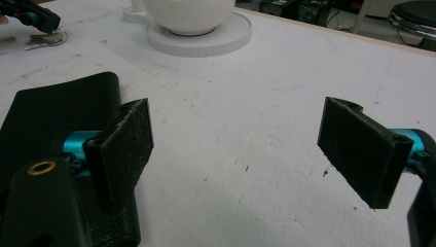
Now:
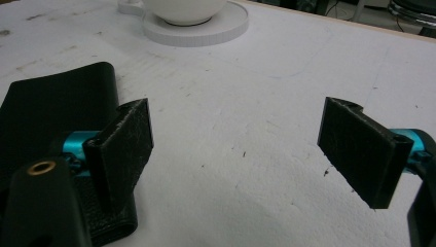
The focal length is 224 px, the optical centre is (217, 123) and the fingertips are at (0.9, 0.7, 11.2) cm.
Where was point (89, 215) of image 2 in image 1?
[94, 230]
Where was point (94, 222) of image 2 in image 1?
[97, 238]
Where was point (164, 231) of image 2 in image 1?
[166, 246]
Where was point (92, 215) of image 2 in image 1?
[95, 230]
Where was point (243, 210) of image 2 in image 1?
[245, 226]
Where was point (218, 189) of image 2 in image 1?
[221, 204]
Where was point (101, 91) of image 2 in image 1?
[105, 101]
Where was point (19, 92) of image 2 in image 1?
[24, 101]
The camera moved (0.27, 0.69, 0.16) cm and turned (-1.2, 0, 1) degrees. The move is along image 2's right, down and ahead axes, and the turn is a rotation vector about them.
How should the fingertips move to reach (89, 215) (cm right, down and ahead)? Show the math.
Same point in image 1: (94, 230)
Lens distortion: small
Without the rotation = (94, 230) rotated by (1.2, 0, -1) degrees = (97, 226)
Shift in y = 226 − 215 = 11 px
Pixels from centre = 226 − 123 = 103 px
Depth = (focal length × move down − pixels from centre × move ahead) / shift = (224 × 0.69 − 103 × 0.16) / 11 = (154.56 − 16.48) / 11 = 138.08 / 11 = 12.6 cm
Right of the camera = (x − centre x) × depth / focal length = (89 − 217) × 12.6 / 224 = -7.2 cm
Down from the camera = (y − centre y) × depth / focal length = (215 − 123) × 12.6 / 224 = 5.2 cm
From the fingertips = (right, down, depth) − fingertips = (-7.2, 5.2, 12.6) − (0.9, 0.7, 11.2) = (-8.1, 4.5, 1.4) cm
Between the fingers? no
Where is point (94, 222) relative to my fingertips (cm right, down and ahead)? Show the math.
Same point in image 1: (97, 238)
Lens distortion: small
Without the rotation = (97, 238) rotated by (1.2, 0, -1) degrees = (100, 234)
Shift in y = 234 − 222 = 12 px
Pixels from centre = 234 − 123 = 111 px
Depth = (focal length × move down − pixels from centre × move ahead) / shift = (224 × 0.69 − 111 × 0.16) / 12 = (154.56 − 17.76) / 12 = 136.8 / 12 = 11.4 cm
Right of the camera = (x − centre x) × depth / focal length = (94 − 217) × 11.4 / 224 = -6.3 cm
Down from the camera = (y − centre y) × depth / focal length = (222 − 123) × 11.4 / 224 = 5.0 cm
From the fingertips = (right, down, depth) − fingertips = (-6.3, 5.0, 11.4) − (0.9, 0.7, 11.2) = (-7.2, 4.3, 0.2) cm
Between the fingers? no
